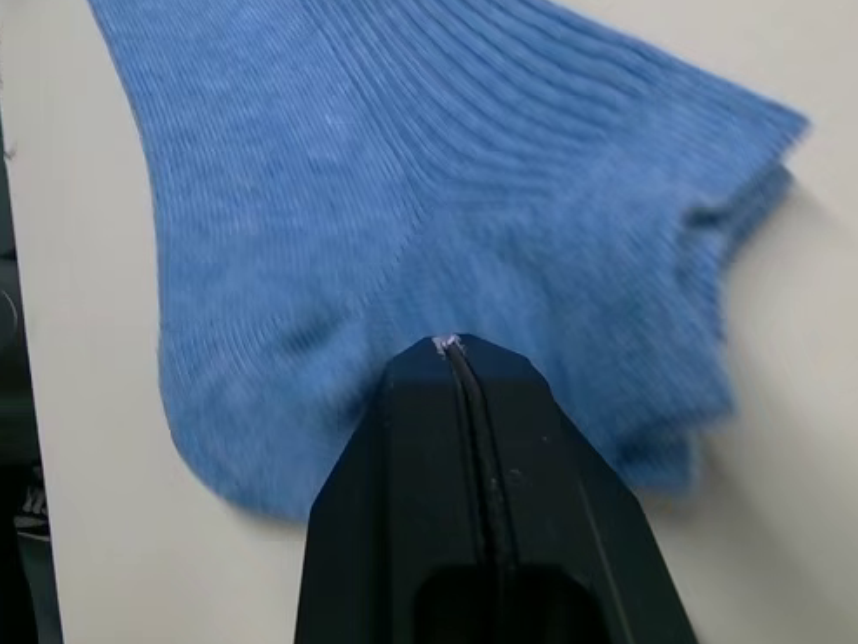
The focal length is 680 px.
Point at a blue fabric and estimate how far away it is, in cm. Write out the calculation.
Location: (399, 150)
Edges: (154, 197), (786, 148)
Apparent size = √((786 - 154)² + (197 - 148)²) = 634 px
Real size ≈ 10.9 cm
Distance = focal length × real size / apparent size = 680 × 10.9 / 634 = 11.7 cm
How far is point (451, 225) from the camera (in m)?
0.112
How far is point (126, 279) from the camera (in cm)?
12.8
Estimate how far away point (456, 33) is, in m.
0.134
